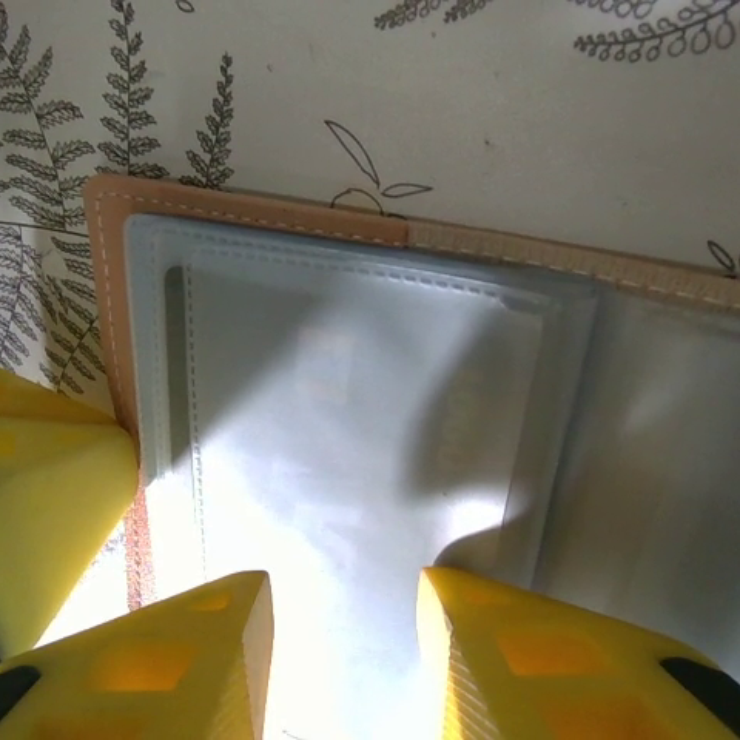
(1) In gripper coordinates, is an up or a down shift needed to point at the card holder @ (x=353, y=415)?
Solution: Move up.
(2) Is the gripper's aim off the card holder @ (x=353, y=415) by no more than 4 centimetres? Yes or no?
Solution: yes
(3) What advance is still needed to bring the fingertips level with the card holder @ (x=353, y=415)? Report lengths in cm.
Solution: About 1.4 centimetres, forward only.
